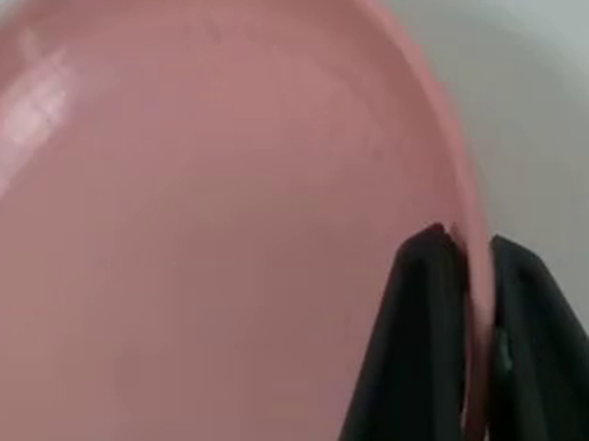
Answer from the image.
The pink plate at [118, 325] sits 0.17 m from the camera.
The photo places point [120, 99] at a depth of 0.18 m.
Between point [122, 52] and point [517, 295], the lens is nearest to point [517, 295].
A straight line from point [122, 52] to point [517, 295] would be 0.12 m long.
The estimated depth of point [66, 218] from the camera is 0.19 m.
